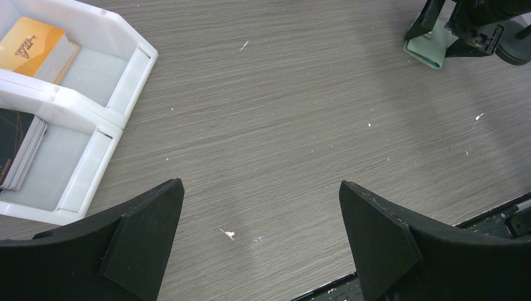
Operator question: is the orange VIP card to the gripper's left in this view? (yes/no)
Yes
